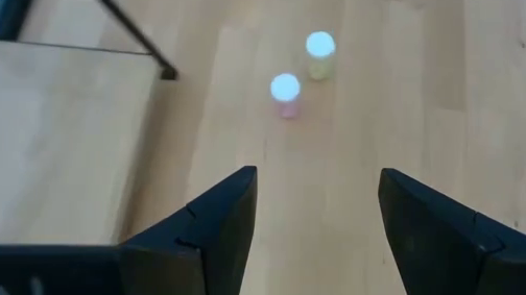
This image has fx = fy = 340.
Input: wrist camera: gripper needs up or down to point at the small pale bottle @ <321, 48>?
Output: up
Input: Along the approach direction, how far is the white cap @ <284, 87> past the fingertips (cm)? Number only.
Output: 20.2
Input: Does the white cap @ <284, 87> lie left or right of the jaws?
Output: left
Input: how far forward must the claw go to be level with the small pale bottle @ <321, 48>
Report lengths in cm. Number only.
Output: 22.6
Input: left or right of the jaws: the small pale bottle @ <321, 48>
Output: right
